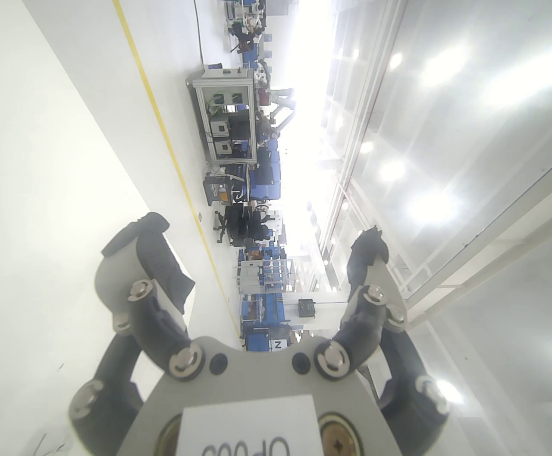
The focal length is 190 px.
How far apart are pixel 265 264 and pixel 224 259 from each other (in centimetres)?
245.4

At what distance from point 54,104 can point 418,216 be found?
5682mm

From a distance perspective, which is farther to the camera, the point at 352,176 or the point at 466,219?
the point at 352,176

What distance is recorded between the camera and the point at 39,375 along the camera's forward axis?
284 mm

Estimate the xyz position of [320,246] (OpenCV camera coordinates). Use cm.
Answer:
(236.8, 87.6, 830.1)

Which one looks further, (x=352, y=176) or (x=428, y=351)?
(x=352, y=176)

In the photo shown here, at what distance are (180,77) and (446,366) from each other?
23.346ft

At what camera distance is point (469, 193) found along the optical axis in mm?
3390

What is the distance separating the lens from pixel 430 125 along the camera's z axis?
3983 millimetres

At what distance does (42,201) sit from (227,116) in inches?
130.50

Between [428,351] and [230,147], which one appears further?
[428,351]

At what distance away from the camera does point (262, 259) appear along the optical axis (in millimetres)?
6757

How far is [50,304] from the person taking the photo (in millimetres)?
302

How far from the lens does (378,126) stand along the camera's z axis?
5488 millimetres

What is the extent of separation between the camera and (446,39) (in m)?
3.587

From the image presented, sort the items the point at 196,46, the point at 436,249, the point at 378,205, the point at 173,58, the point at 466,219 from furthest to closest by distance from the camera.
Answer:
the point at 378,205
the point at 436,249
the point at 466,219
the point at 196,46
the point at 173,58

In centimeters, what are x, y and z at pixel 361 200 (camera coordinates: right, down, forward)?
(326.6, -88.3, 655.8)

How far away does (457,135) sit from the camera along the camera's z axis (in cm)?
349.6

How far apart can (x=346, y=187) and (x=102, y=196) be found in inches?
298.82

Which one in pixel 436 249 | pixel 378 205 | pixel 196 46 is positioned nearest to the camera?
pixel 196 46

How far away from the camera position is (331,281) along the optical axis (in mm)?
8128

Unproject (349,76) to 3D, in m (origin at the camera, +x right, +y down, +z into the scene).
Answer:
(2.607, -4.678, 5.998)

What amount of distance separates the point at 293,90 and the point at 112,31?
2.805 meters
